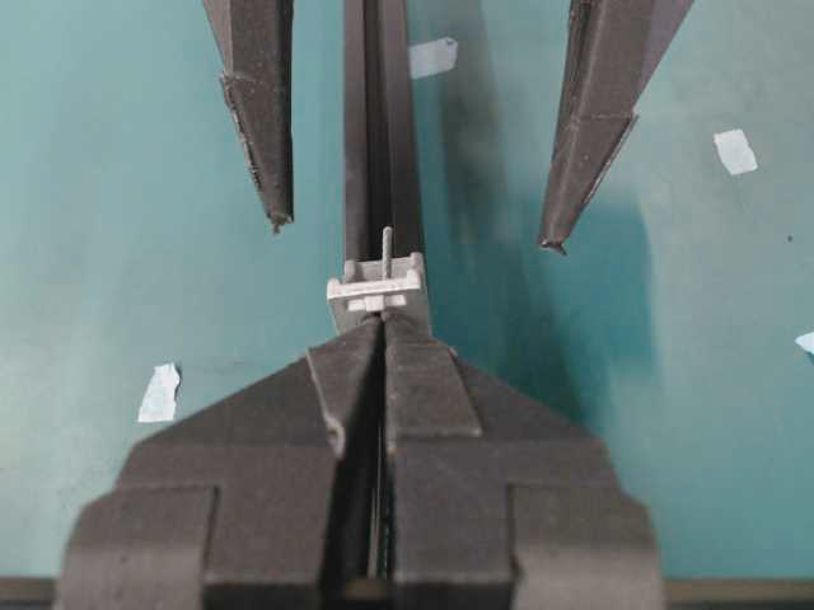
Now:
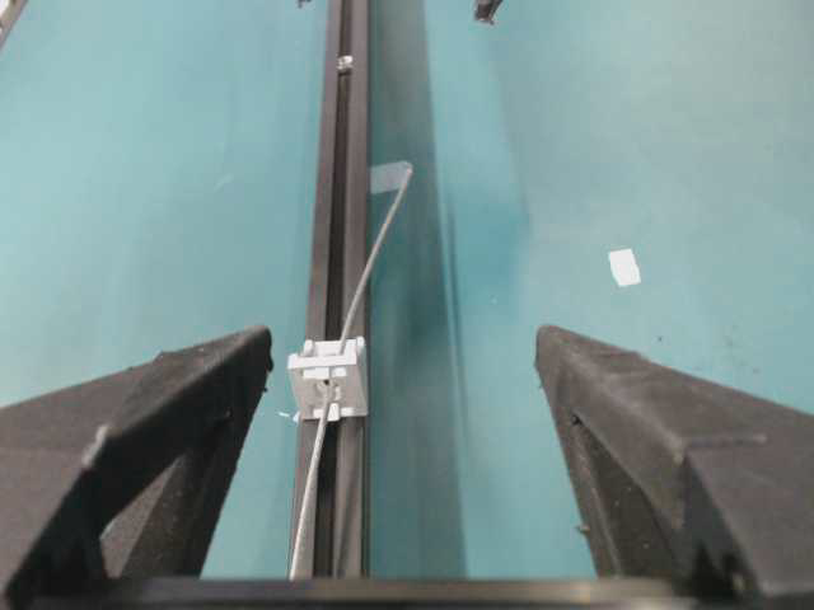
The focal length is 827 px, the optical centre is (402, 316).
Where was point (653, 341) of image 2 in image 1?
[780, 241]
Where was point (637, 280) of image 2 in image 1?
[753, 167]
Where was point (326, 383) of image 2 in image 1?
[379, 314]
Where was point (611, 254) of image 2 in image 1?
[718, 136]
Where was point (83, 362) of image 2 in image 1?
[76, 301]
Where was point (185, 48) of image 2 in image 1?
out of view
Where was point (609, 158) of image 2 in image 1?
[703, 19]
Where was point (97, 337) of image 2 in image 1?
[91, 270]
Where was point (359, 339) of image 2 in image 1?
[417, 255]
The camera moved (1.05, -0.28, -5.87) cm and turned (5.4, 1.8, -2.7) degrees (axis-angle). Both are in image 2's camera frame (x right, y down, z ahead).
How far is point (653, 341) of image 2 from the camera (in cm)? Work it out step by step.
In image 1: (780, 241)
Lens distortion: small
With the camera's turn undone = (780, 241) rotated by (-5.4, -1.8, 2.7) degrees = (749, 337)
Parallax in x = 749 − 653 = 96 px
Pixels from centre = 749 − 402 = 347 px
Depth = (focal length × move right − pixels from centre × move ahead) / parallax = (827 × 1.05 − 347 × (-5.87)) / 96 = (868.35 − (-2036.89)) / 96 = 2905.24 / 96 = 30.3 cm
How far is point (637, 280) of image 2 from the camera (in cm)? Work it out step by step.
In image 1: (753, 167)
Lens distortion: small
With the camera's turn undone = (753, 167) rotated by (-5.4, -1.8, 2.7) degrees = (724, 263)
Parallax in x = 724 − 637 = 87 px
Pixels from centre = 724 − 402 = 322 px
Depth = (focal length × move right − pixels from centre × move ahead) / parallax = (827 × 1.05 − 322 × (-5.87)) / 87 = (868.35 − (-1890.14)) / 87 = 2758.49 / 87 = 31.7 cm
